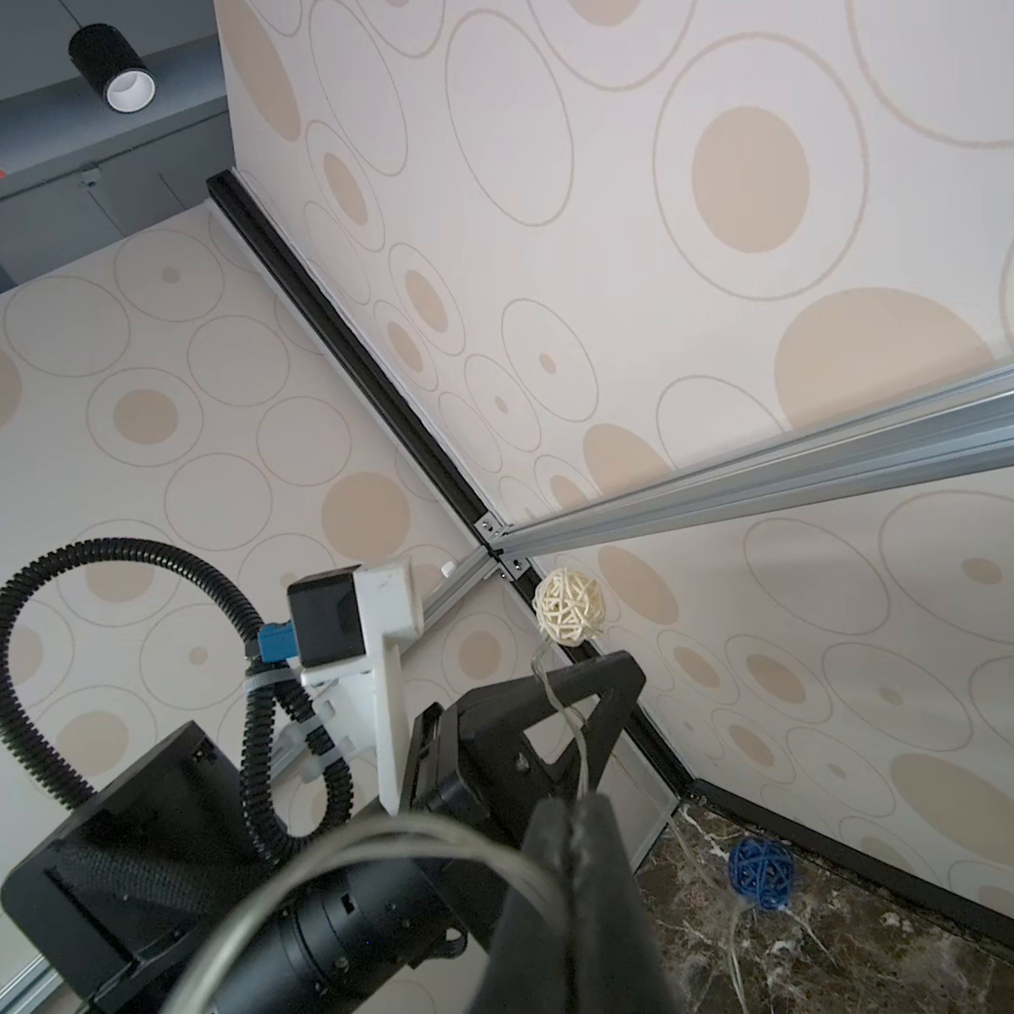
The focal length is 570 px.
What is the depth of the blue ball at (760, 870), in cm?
57.9
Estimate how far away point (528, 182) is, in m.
0.349
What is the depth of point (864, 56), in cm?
20.1
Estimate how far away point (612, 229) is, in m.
0.326
